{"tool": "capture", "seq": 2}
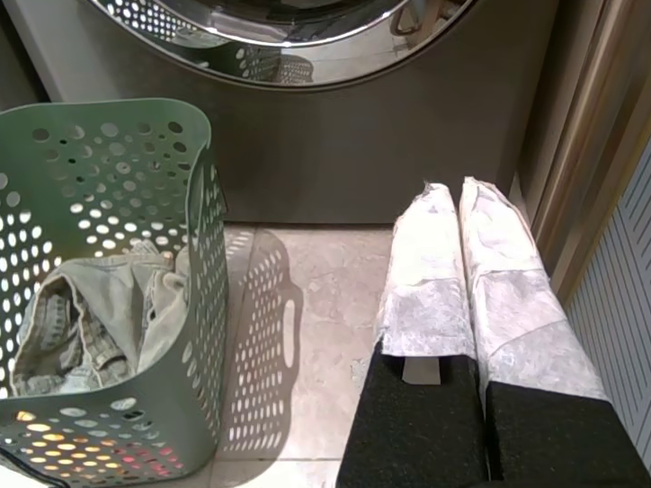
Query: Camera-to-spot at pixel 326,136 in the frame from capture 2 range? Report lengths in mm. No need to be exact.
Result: 716 mm
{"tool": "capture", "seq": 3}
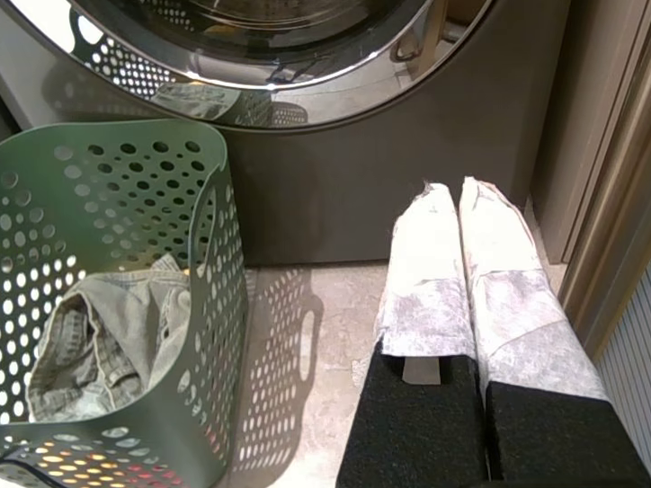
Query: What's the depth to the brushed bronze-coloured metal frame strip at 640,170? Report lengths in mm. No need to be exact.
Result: 323 mm
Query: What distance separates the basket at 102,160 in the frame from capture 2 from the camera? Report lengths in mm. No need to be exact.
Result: 764 mm
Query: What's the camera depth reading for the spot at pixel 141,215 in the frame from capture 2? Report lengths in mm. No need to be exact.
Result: 818 mm
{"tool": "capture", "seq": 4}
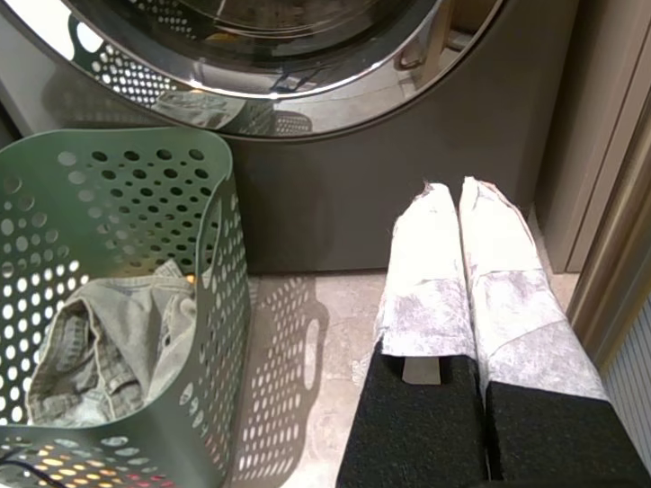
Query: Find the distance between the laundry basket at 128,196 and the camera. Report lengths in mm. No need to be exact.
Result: 769 mm
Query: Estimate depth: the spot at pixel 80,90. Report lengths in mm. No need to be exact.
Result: 672 mm
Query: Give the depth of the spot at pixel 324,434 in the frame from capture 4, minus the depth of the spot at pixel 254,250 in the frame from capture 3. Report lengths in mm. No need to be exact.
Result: -117 mm
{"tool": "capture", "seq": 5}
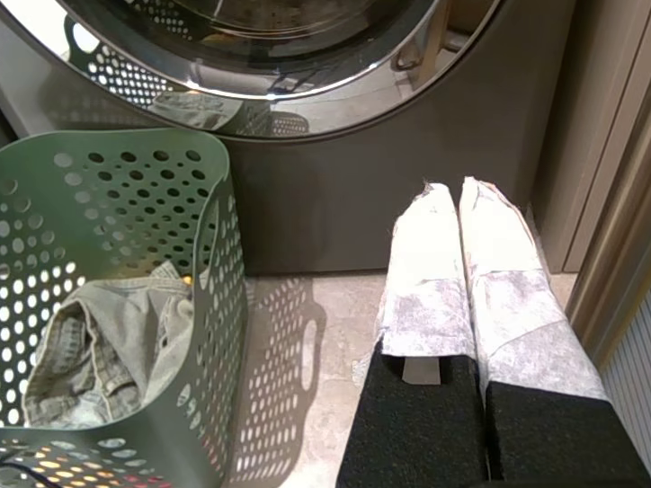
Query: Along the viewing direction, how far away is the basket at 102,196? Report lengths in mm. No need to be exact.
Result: 769 mm
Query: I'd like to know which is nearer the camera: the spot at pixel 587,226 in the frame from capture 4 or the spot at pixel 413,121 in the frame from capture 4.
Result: the spot at pixel 413,121 in the frame from capture 4
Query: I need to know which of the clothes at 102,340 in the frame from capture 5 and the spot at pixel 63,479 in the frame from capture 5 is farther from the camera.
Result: the clothes at 102,340 in the frame from capture 5
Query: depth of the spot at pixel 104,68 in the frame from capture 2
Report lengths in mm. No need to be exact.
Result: 679 mm
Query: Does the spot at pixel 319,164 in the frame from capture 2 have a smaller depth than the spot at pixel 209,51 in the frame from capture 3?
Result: no
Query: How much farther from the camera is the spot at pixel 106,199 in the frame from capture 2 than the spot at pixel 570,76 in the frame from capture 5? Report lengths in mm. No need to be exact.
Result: 146 mm
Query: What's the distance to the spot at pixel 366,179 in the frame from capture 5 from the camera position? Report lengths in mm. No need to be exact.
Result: 720 mm
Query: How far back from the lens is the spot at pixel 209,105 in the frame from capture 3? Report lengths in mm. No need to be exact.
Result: 651 mm
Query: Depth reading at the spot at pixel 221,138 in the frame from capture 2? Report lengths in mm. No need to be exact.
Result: 731 mm
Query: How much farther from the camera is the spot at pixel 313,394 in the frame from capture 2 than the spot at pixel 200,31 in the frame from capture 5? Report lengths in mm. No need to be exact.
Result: 177 mm
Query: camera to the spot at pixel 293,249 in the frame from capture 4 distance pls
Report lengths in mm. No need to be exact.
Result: 833 mm
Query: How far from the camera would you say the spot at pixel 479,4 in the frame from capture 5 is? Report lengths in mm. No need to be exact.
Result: 542 mm
